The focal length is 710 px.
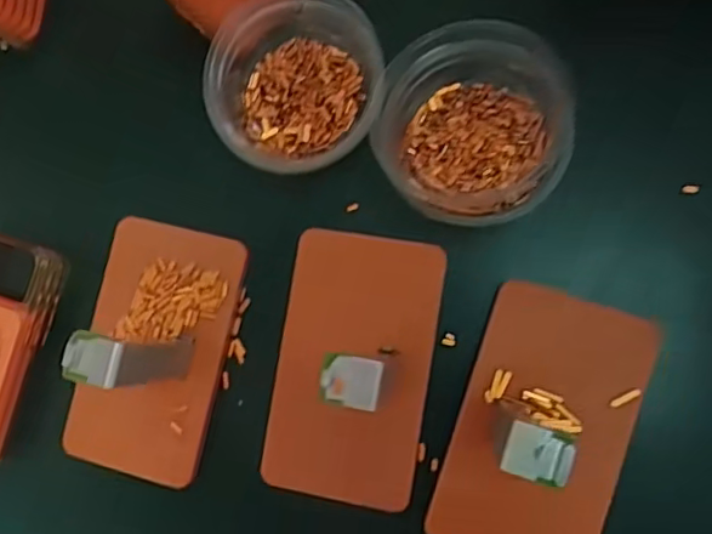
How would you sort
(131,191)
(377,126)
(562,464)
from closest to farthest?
(562,464), (377,126), (131,191)

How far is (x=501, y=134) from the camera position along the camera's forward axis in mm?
448

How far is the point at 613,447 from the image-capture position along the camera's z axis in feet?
1.45

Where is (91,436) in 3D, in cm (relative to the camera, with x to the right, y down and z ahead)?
(-18.2, 11.7, 48.0)

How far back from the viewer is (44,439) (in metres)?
0.51

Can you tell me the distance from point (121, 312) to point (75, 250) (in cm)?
9.3

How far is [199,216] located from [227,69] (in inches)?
5.58

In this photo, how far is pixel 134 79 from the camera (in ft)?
1.80

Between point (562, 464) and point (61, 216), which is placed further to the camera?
point (61, 216)

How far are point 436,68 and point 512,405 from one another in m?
0.21

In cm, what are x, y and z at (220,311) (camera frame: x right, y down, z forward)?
(-9.3, 3.0, 48.2)

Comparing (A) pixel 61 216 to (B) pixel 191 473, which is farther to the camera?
(A) pixel 61 216

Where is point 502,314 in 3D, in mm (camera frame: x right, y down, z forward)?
(92, 30, 458)

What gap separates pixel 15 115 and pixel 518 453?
1.408 ft

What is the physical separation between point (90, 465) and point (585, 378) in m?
0.34

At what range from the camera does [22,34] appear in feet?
1.68

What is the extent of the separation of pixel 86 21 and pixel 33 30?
0.04 metres

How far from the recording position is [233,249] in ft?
1.59

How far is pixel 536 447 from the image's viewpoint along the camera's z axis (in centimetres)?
34.6

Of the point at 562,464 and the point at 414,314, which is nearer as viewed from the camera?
the point at 562,464

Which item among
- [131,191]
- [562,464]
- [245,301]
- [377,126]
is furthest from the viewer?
[131,191]

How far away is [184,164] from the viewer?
0.56m

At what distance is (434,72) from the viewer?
0.43 m
